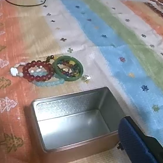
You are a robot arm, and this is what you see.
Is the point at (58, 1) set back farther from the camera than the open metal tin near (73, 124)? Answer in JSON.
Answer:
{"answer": true}
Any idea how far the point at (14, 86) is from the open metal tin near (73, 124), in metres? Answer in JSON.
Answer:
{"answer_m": 0.147}
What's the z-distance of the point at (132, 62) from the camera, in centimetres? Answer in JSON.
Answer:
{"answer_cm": 49.7}
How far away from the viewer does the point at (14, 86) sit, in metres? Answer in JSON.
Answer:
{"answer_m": 0.356}
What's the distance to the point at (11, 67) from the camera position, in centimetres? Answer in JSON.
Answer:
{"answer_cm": 39.3}
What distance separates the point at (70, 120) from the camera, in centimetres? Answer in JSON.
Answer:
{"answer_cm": 32.7}
